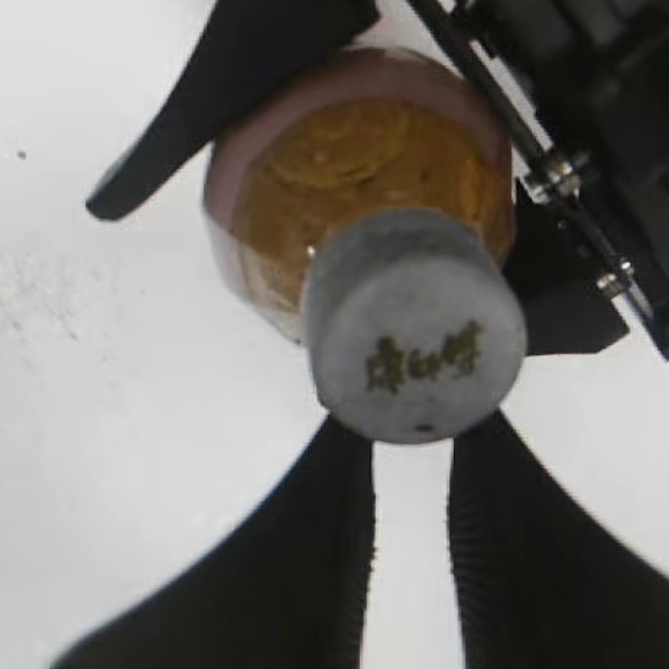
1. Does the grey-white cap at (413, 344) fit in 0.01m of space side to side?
nope
